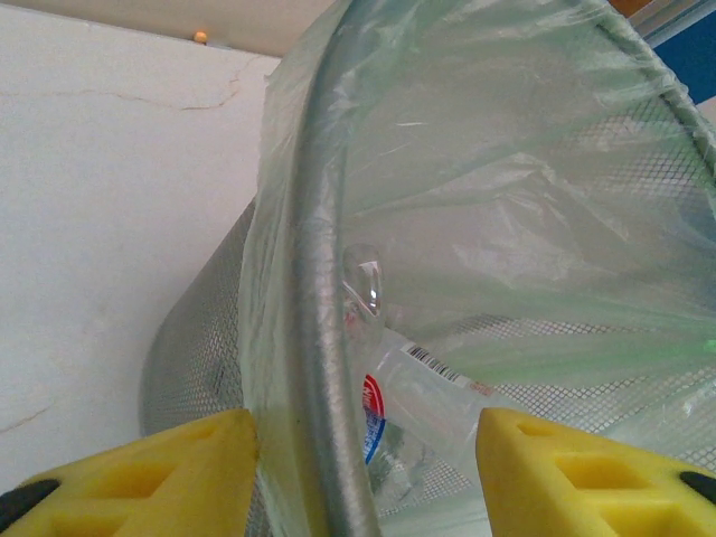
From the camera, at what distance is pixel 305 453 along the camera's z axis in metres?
0.06

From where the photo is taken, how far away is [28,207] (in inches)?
11.06

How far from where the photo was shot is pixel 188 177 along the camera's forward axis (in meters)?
0.35

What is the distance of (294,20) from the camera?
16.75 inches

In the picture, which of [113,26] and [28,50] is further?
[113,26]

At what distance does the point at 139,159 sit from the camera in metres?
0.33

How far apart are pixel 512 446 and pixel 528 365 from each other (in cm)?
21.4

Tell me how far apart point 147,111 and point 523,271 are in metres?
0.31

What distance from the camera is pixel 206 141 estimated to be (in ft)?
1.21

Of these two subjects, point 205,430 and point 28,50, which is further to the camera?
point 28,50

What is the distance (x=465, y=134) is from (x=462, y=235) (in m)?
0.07

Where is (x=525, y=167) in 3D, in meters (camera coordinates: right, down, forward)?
(0.087, -0.053, 0.229)

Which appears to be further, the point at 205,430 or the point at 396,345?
the point at 396,345

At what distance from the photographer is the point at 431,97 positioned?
182mm

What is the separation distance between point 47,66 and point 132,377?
0.23 metres

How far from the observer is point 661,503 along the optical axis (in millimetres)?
57

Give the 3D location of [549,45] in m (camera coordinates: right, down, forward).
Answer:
(0.077, -0.090, 0.175)
